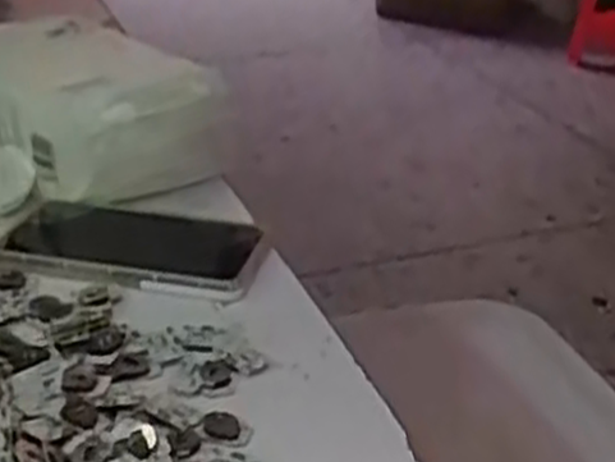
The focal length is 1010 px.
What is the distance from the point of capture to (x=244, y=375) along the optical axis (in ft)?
1.735

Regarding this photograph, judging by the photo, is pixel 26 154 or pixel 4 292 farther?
pixel 26 154

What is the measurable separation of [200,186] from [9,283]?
176 mm

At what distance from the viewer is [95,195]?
67.1 centimetres

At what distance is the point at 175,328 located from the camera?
0.563 meters

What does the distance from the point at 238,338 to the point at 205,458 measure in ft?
0.352

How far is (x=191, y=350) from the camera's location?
0.548 metres

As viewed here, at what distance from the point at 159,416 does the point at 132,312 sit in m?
0.096

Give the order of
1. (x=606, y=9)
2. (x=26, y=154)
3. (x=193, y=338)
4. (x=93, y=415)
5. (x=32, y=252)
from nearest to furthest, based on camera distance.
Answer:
(x=93, y=415) → (x=193, y=338) → (x=32, y=252) → (x=26, y=154) → (x=606, y=9)

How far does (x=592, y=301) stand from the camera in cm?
194.3

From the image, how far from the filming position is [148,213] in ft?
2.324

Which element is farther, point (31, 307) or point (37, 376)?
point (31, 307)

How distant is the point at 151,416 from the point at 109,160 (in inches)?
8.40

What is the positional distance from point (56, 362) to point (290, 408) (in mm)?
124

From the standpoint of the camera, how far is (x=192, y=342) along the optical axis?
554mm

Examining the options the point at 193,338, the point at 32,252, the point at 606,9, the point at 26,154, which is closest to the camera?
the point at 193,338

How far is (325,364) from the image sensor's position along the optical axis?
0.550 meters

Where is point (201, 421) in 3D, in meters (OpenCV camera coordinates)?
(-0.052, 0.093, 0.491)

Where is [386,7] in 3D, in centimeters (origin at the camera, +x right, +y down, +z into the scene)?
(21.9, -61.8, 280.0)

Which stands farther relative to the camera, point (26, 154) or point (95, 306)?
point (26, 154)

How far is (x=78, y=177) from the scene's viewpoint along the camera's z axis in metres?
0.664

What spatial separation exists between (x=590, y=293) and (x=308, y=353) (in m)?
1.512

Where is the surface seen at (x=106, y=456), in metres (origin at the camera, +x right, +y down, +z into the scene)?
(-0.091, 0.102, 0.456)
